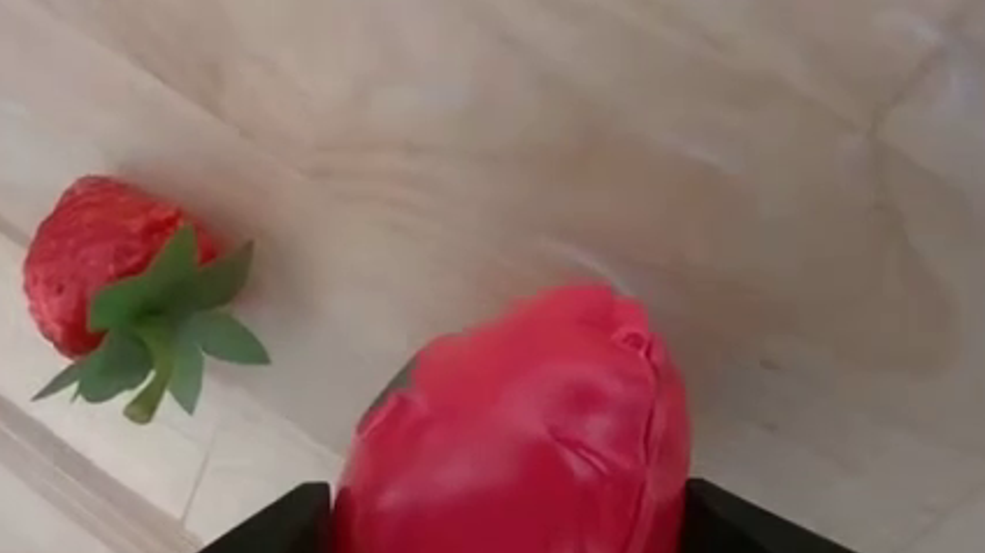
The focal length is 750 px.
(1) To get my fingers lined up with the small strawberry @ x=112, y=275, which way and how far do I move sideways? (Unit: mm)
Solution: 60 millimeters to the left
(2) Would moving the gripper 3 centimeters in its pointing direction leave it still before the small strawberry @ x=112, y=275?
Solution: no
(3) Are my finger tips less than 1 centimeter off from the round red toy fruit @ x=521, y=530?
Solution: no
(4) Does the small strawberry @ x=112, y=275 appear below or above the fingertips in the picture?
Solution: above
